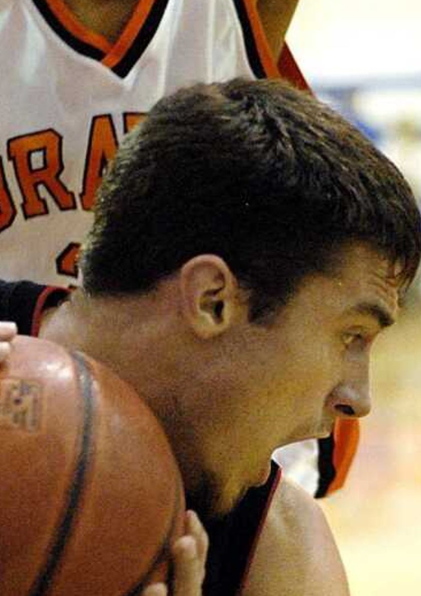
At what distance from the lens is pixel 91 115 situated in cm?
322

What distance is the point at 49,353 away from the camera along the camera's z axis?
6.51 ft

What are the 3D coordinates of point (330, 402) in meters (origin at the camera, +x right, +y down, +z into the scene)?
(0.14, 0.13, 2.24)

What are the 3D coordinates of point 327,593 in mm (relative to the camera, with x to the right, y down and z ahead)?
(154, 389, 2464)

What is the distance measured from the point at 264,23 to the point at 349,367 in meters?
1.31

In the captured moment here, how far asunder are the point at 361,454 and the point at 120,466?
22.6 ft

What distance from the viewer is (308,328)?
2174 mm

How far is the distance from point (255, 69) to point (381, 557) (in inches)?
137

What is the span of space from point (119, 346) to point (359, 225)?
0.31 m

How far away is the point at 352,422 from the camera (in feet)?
11.0

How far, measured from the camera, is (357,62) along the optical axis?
58.9ft

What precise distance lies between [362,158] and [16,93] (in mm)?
1172

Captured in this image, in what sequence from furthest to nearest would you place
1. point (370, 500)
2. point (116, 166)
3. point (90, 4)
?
1. point (370, 500)
2. point (90, 4)
3. point (116, 166)

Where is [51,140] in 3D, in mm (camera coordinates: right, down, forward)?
(-272, -270, 3212)

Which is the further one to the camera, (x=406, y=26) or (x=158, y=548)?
(x=406, y=26)

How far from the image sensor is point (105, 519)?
191 cm

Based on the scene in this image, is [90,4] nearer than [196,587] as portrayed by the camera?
No

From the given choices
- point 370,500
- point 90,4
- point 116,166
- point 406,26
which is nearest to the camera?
point 116,166

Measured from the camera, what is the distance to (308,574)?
245 centimetres

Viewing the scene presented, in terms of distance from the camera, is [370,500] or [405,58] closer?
[370,500]

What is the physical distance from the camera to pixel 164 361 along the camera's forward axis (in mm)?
2148

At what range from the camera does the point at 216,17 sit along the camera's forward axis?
10.8ft

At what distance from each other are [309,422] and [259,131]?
351mm
